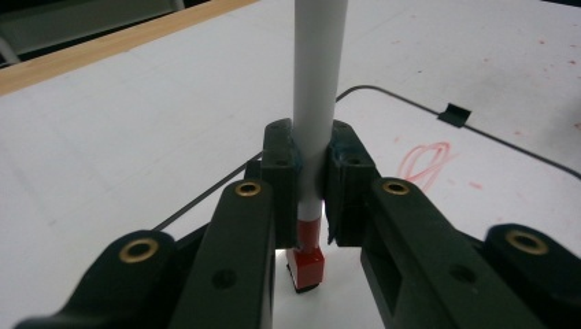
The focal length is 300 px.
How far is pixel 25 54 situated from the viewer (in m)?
1.21

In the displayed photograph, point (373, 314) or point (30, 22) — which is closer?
point (373, 314)

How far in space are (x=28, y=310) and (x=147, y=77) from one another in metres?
0.18

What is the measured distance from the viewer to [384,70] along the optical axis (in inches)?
10.08

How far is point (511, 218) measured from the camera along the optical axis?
149mm

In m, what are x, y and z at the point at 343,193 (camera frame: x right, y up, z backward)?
(0.014, -0.008, -0.080)

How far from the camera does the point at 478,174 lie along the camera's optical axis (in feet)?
0.55

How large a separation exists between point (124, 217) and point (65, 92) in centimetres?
14.7

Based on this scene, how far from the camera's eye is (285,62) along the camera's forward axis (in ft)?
0.87

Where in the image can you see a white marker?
[317,89]

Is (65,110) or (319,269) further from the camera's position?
(65,110)

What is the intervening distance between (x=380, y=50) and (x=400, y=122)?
4.54 inches

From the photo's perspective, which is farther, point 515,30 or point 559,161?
point 515,30

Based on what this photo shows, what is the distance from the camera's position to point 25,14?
1.16 meters

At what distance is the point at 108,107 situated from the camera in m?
0.22

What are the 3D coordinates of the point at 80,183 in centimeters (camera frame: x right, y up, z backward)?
(-12.2, -1.1, -17.1)

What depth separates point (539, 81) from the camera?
244 mm

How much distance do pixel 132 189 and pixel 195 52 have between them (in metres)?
0.16
